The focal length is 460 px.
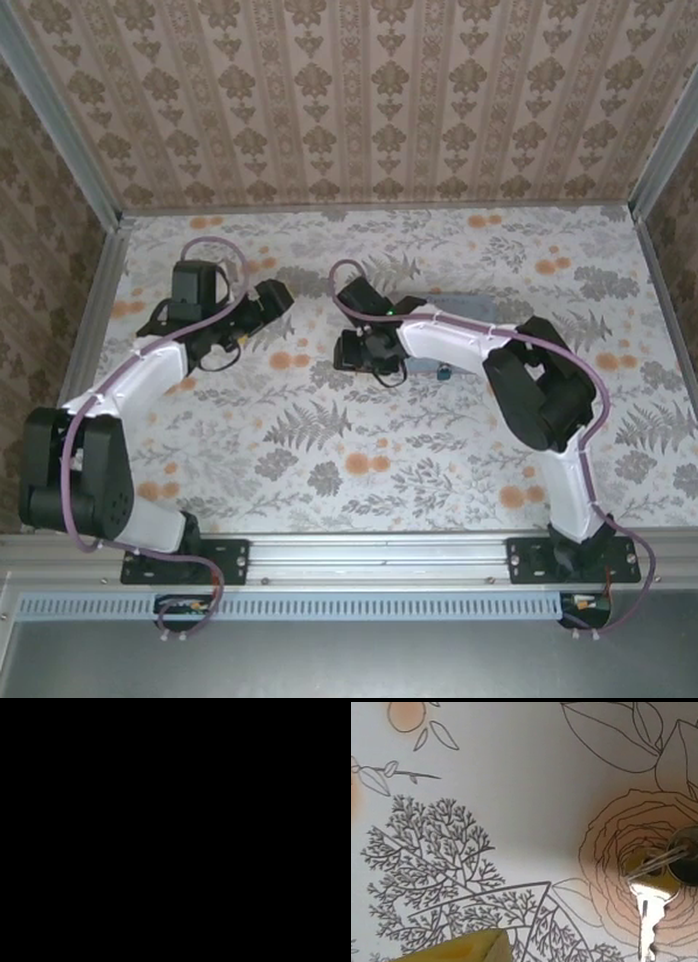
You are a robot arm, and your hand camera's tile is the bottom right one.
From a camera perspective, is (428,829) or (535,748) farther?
(428,829)

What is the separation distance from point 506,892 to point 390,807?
42mm

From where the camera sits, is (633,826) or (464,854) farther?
(464,854)

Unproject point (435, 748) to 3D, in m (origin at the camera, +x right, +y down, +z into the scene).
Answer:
(-0.023, -0.022, 0.125)

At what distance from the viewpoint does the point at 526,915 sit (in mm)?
127

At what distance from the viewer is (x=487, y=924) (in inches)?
5.28

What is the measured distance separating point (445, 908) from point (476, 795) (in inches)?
1.44

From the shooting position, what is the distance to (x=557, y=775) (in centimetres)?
11.0

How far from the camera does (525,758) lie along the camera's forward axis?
0.113 m

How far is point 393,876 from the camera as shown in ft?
0.478

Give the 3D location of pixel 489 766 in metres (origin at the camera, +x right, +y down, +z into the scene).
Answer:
(-0.009, -0.017, 0.119)

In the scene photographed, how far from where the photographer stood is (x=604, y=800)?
106mm

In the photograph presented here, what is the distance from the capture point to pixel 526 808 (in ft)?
0.384

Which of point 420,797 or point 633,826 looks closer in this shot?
point 633,826

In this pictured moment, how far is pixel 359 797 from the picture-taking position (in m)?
0.143

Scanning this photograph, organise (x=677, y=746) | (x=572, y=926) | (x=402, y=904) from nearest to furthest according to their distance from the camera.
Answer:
(x=677, y=746)
(x=572, y=926)
(x=402, y=904)

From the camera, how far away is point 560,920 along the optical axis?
0.401ft

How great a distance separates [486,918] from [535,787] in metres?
0.042

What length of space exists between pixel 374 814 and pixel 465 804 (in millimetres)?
32

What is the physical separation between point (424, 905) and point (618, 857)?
0.206 ft

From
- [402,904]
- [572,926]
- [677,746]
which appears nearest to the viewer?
[677,746]

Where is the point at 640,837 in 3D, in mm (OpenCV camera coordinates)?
(27, 2, 105)
